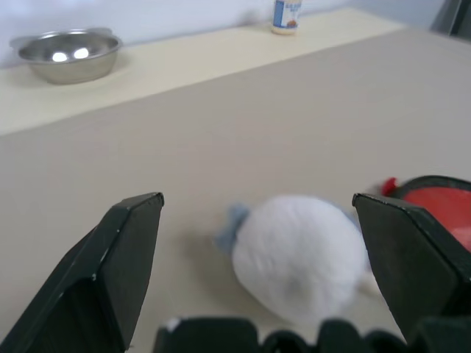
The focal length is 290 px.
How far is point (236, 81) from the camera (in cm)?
45.6
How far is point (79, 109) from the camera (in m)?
0.38
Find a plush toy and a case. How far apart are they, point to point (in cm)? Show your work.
Plush toy: pixel (302, 254), depth ~ 15.2 cm
Case: pixel (434, 202), depth ~ 23.5 cm
Difference across the image ~ 12.7 cm
Depth difference = 23.5 - 15.2 = 8.3 cm
Total distance = sqrt(difference across the image**2 + depth difference**2) = sqrt(12.7**2 + 8.3**2) = 15.2 cm
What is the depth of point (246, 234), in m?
0.17
